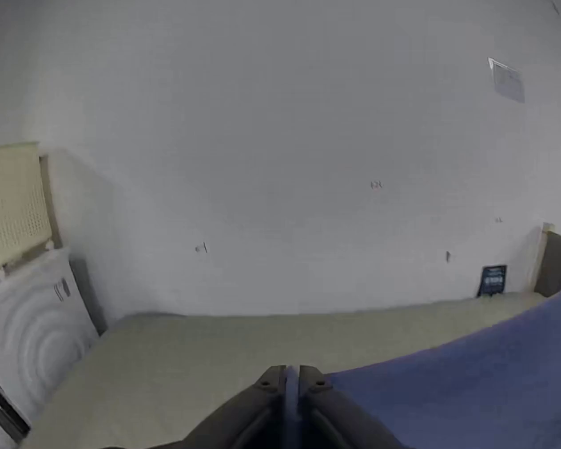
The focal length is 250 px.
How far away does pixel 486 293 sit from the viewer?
88.4 cm

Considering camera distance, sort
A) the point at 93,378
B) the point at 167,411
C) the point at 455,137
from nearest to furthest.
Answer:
the point at 167,411, the point at 93,378, the point at 455,137

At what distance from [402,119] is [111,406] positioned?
126.1 centimetres

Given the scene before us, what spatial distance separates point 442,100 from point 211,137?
83.1 centimetres

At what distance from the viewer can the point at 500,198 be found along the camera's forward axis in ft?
2.61

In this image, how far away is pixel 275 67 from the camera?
0.75 metres

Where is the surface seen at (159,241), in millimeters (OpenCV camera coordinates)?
(-474, 52, 915)

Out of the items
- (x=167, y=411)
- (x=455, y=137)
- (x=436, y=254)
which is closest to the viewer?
(x=167, y=411)

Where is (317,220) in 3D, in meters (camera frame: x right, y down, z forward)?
(0.127, -0.014, 0.865)

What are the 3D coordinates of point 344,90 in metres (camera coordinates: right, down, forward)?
(0.203, -0.455, 0.759)

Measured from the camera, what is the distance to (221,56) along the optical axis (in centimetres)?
74.8

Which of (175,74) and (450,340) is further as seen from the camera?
(175,74)

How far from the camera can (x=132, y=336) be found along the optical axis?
78.3cm

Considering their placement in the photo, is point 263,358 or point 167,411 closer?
point 167,411

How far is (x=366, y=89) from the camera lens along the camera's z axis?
2.464 ft

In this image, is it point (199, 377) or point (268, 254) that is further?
point (268, 254)

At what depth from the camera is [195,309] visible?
97.0 cm

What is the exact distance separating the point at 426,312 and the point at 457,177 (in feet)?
1.76

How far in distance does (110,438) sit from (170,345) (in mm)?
398

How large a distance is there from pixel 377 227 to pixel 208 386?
75.3 centimetres

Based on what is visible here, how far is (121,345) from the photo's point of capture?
729 mm

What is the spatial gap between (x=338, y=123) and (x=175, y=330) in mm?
930

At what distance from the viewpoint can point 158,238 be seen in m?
0.91
